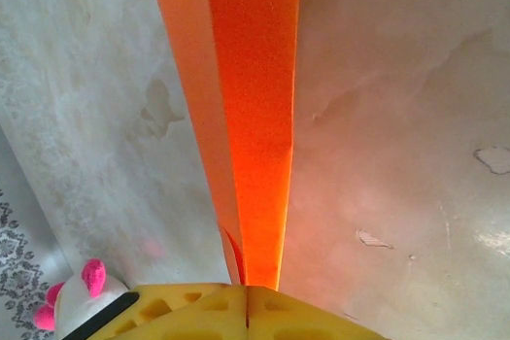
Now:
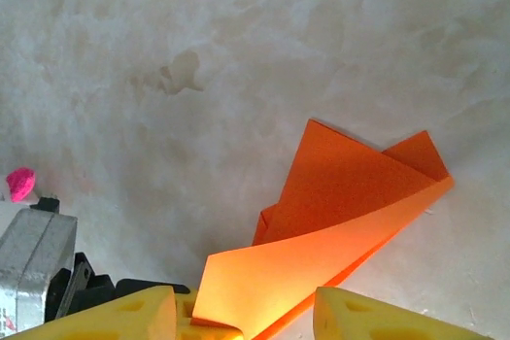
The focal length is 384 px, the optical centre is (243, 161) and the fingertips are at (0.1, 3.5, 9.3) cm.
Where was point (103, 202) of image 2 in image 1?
[165, 270]
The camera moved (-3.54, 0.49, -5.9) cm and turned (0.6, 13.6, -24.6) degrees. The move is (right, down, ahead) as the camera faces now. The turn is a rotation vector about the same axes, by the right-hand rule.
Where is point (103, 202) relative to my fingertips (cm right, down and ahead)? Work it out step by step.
In image 1: (165, 270)
Lens distortion: small
Without the rotation = (165, 270) rotated by (-0.6, -13.6, 24.6) degrees = (21, 218)
Disparity in x = 21 - 103 = -82 px
Pixels from centre = 21 - 243 = -222 px
Depth = (focal length * move right - pixels from centre * move ahead) / disparity = (384 * (-3.54) - (-222) * (-5.9)) / (-82) = (-1359.36 - 1309.8) / (-82) = -2669.16 / (-82) = 32.6 cm
Right of the camera = (x - centre x) * depth / focal length = (103 - 243) * 32.6 / 384 = -11.9 cm
Down from the camera = (y - centre y) * depth / focal length = (202 - 161) * 32.6 / 384 = 3.5 cm
Offset = (right, down, depth) - fingertips = (-11.9, 3.5, 32.6) - (0.1, 3.5, 9.3) = (-12.0, 0.0, 23.3) cm
Would the fingertips close on that exact spot? no
